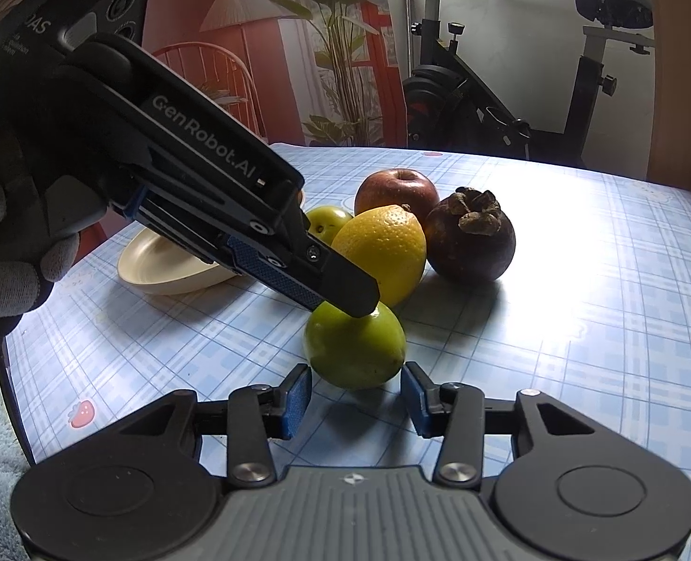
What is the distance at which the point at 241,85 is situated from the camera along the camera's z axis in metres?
0.824

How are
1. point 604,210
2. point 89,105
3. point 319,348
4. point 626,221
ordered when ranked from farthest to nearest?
1. point 604,210
2. point 626,221
3. point 319,348
4. point 89,105

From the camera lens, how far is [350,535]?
0.138 ft

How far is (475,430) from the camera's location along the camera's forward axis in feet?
0.232

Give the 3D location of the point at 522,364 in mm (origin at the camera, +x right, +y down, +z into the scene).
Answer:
(90, 43, 160)

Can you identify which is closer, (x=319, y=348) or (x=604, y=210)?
(x=319, y=348)

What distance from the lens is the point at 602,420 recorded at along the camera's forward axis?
0.121m

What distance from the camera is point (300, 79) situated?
2.943 feet

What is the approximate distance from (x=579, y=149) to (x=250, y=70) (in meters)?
0.905

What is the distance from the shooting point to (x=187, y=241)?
158 millimetres

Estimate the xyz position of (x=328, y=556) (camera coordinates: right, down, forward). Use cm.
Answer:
(-0.3, 3.8, 3.8)

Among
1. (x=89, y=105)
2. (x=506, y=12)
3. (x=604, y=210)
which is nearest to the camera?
(x=89, y=105)

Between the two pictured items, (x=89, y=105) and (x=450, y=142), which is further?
(x=450, y=142)

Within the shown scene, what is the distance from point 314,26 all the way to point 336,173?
0.726 meters

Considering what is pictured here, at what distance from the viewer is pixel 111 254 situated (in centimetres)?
38.9

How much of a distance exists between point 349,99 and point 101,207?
1.046m

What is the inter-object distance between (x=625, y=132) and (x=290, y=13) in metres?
1.096

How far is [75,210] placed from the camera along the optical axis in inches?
3.90

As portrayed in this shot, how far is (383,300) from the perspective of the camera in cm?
18.9

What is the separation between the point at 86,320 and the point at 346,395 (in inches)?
10.72

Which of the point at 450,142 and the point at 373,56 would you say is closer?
the point at 373,56

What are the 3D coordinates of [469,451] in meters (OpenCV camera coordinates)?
(0.025, 0.035, 0.063)

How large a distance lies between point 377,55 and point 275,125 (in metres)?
0.408
